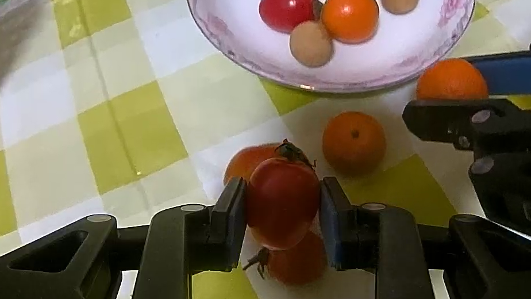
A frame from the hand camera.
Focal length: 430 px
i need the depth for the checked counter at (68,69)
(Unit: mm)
259 millimetres.
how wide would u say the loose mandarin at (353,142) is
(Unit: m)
0.033 metres.
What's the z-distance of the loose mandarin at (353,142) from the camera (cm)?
21.1 centimetres.
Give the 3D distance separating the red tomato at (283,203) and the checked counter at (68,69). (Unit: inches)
7.6 inches.
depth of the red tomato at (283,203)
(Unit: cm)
13.8 centimetres.
